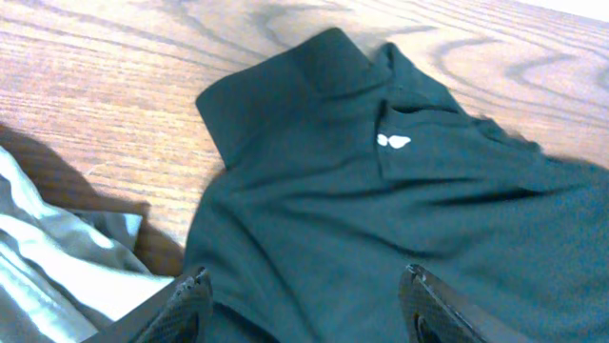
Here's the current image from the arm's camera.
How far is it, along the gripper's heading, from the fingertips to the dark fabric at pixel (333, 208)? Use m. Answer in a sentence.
The approach-axis offset between the TCP and the dark fabric at pixel (333, 208) is 0.18 m.
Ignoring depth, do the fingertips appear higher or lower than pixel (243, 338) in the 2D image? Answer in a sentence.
The fingertips are higher in the 2D image.
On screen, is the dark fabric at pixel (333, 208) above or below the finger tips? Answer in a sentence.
The dark fabric at pixel (333, 208) appears above the finger tips in the camera image.
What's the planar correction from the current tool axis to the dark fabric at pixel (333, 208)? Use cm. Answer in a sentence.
In the gripper's own frame, pointing the fingers straight at the dark fabric at pixel (333, 208) calls for a shift of 3 cm to the right and 9 cm down.
